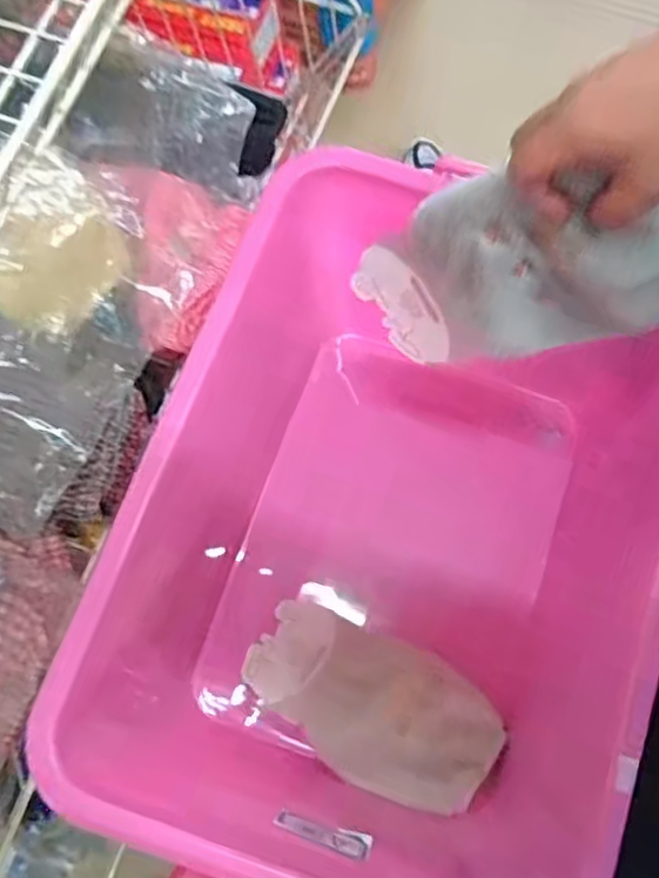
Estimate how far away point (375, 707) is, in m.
0.726
